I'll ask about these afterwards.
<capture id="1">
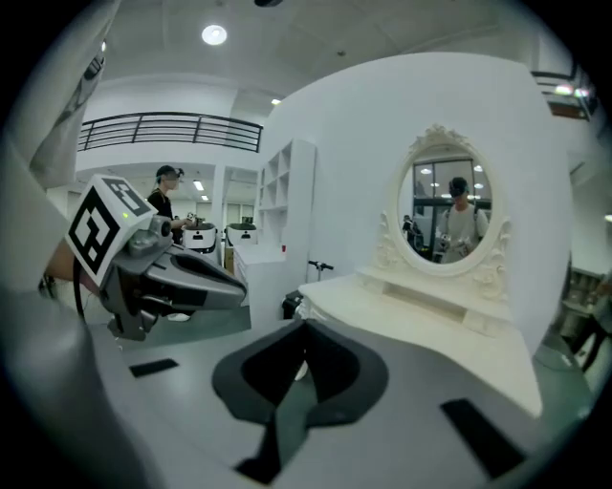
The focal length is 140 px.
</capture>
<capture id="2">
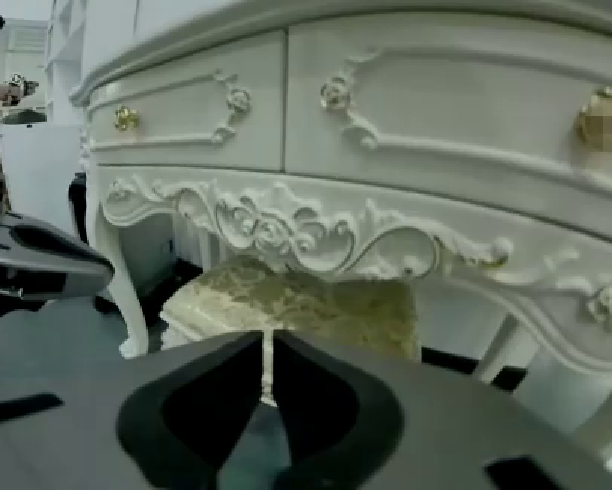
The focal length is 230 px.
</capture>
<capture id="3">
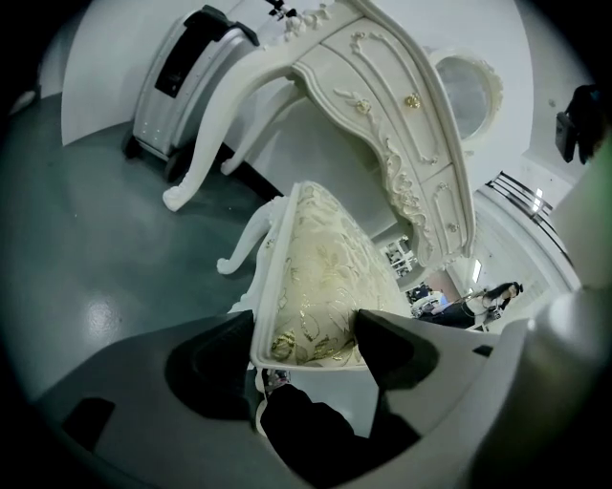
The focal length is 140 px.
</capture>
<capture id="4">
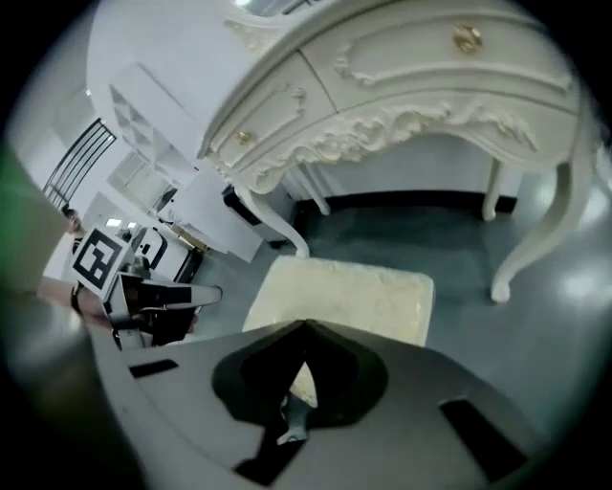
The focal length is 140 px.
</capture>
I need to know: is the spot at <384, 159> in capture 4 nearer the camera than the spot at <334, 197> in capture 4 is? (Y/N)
Y

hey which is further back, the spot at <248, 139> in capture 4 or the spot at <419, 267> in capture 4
spot at <419, 267> in capture 4

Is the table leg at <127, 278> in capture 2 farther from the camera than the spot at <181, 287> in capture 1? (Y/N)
Y

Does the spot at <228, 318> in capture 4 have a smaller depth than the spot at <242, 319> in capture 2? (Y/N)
N

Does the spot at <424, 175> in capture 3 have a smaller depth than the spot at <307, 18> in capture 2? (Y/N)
N

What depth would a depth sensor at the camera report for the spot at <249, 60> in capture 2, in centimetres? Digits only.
14.7

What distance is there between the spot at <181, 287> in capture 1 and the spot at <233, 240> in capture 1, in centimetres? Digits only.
241.1

